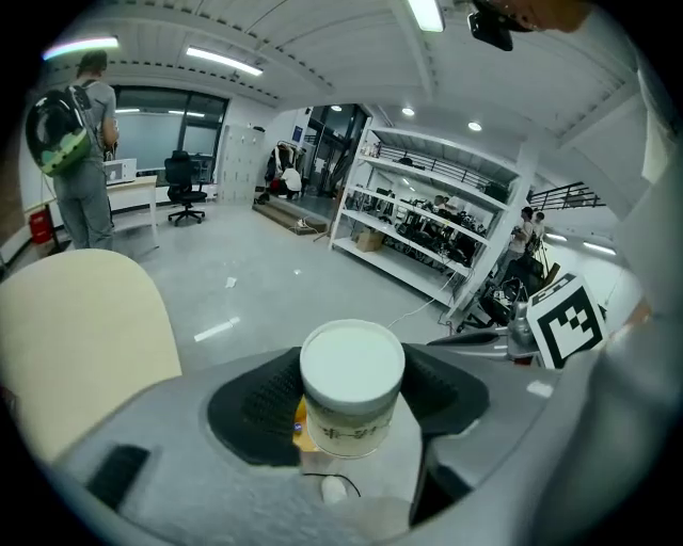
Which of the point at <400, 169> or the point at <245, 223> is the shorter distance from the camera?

point at <400, 169>

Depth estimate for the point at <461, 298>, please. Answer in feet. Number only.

5.6

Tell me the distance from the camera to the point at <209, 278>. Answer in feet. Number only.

3.9

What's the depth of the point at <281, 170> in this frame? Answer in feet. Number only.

12.7

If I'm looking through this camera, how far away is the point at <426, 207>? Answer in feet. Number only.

5.6

